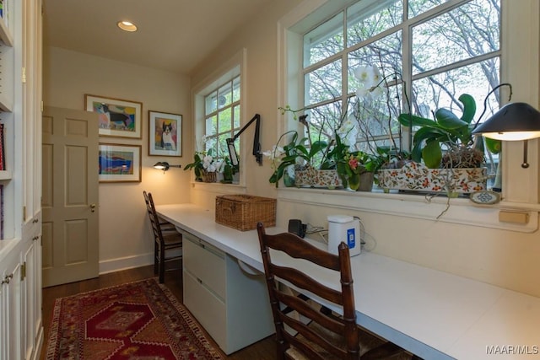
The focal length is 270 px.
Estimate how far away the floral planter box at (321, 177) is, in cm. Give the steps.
Edges: (294, 177), (341, 180)
Real span ≈ 32.7 cm
Span in the image = sqrt((341 - 294)^2 + (180 - 177)^2) = 47 px
Depth = focal length * real span / span in the image = 270 * 32.7 / 47 = 187.9 cm
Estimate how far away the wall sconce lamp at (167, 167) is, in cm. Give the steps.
Edges: (155, 163), (180, 168)
Real span ≈ 33.7 cm
Span in the image = sqrt((180 - 155)^2 + (168 - 163)^2) = 25 px
Depth = focal length * real span / span in the image = 270 * 33.7 / 25 = 364.0 cm
